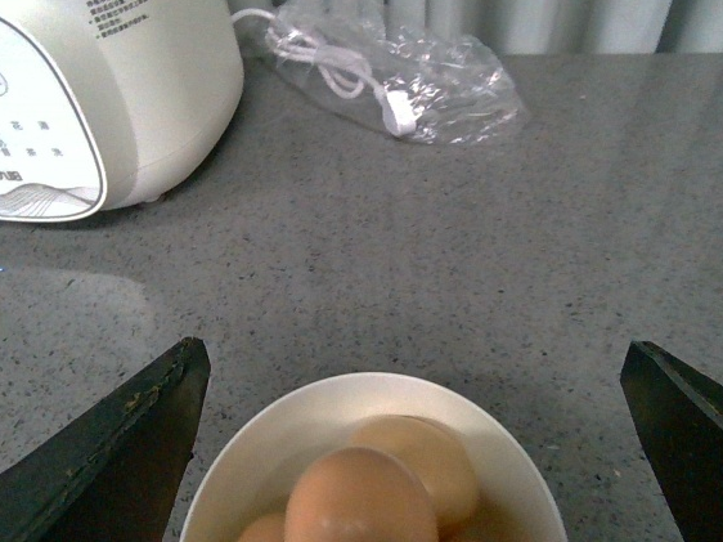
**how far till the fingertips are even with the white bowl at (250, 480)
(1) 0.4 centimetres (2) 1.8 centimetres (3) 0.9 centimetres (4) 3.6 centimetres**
4

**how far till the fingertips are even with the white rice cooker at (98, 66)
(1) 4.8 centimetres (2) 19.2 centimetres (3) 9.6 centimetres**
2

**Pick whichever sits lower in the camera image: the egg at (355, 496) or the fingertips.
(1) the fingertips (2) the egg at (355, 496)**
2

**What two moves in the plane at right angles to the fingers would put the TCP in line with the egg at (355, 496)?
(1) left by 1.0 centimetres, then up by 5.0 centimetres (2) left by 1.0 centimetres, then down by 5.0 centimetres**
2

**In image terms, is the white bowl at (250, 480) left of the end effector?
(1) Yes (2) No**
1

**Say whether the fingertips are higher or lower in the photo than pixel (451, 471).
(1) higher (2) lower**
1

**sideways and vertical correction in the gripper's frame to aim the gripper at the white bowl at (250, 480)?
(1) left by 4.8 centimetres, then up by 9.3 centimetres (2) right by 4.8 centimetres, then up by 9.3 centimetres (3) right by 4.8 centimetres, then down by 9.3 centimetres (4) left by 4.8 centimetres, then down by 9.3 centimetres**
4

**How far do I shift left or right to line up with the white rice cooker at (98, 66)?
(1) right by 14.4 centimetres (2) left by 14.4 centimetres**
2

